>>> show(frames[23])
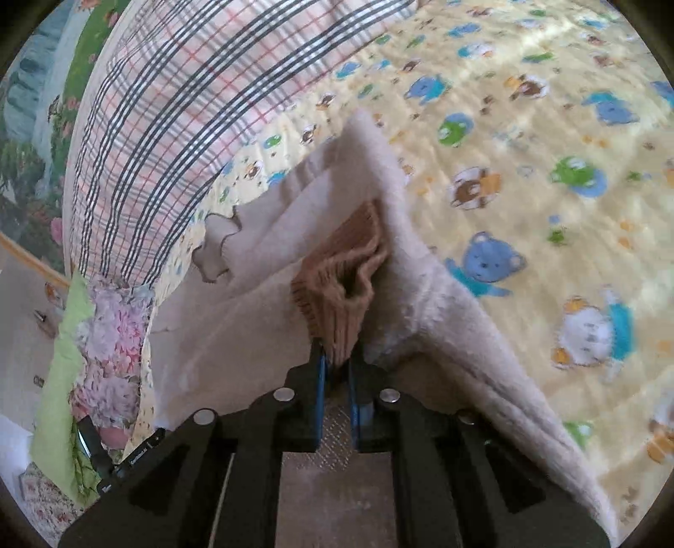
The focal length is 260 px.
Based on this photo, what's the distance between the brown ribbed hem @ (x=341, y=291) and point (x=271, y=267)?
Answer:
~4.0 inches
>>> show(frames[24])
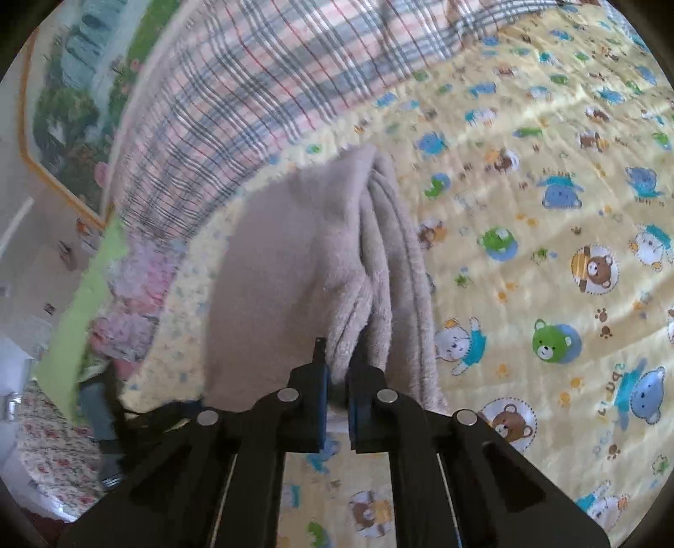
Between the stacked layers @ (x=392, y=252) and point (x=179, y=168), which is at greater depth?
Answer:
point (x=179, y=168)
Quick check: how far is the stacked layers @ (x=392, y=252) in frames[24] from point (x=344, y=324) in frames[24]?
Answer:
~2.7 inches
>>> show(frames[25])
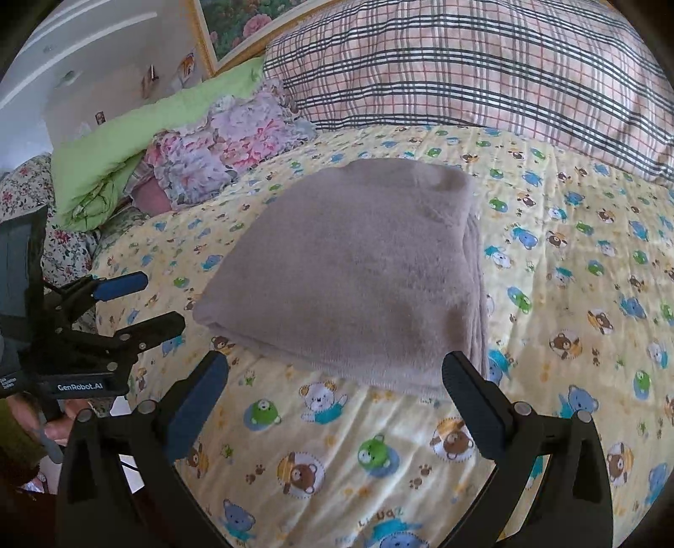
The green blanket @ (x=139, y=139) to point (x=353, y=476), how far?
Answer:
~27.3 inches
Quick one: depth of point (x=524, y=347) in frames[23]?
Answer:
~2.8 inches
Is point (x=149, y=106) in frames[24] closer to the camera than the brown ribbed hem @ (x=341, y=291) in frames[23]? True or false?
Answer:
false
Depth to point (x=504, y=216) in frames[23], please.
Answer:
~3.8 inches
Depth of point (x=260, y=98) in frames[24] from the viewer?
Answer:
~13.8 inches
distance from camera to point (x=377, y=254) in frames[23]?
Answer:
~4.1 inches
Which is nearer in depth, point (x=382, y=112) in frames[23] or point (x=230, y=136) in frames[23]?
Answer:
point (x=382, y=112) in frames[23]
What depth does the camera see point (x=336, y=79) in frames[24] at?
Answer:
~12.6 inches
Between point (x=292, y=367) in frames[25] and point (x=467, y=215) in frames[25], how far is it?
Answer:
~7.5 inches
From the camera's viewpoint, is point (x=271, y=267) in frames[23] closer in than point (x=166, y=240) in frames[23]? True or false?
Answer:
true
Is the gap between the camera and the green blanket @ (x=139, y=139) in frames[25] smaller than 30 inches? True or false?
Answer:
true
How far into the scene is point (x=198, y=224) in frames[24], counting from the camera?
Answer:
~24.3 inches
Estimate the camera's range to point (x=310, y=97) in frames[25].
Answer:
~21.3 inches
